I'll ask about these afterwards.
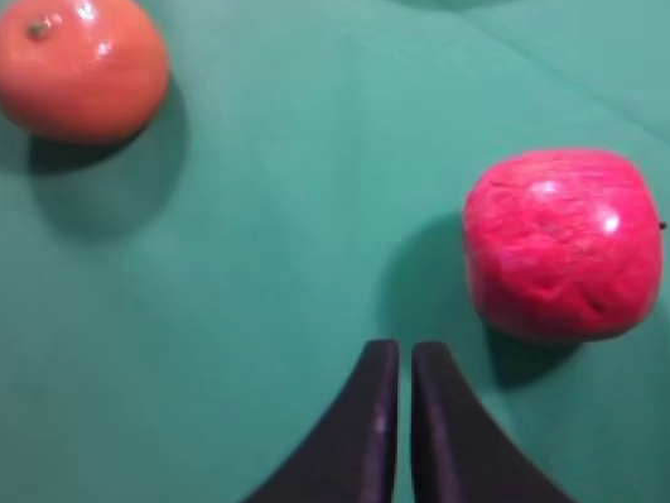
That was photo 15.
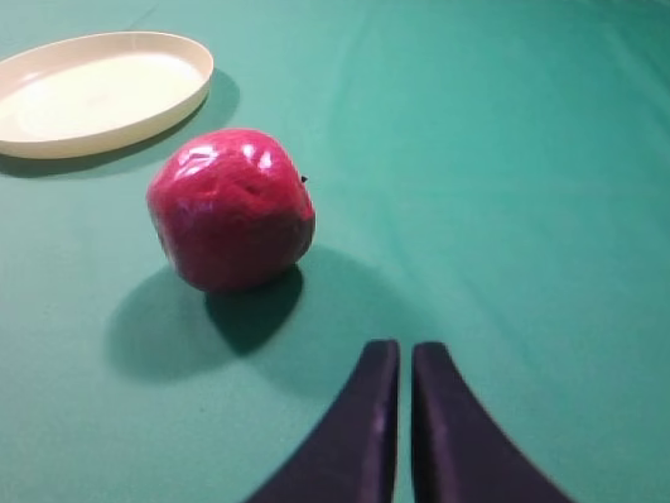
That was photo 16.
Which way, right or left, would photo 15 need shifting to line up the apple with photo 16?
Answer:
Left.
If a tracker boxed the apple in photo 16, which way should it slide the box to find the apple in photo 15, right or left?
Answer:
Right.
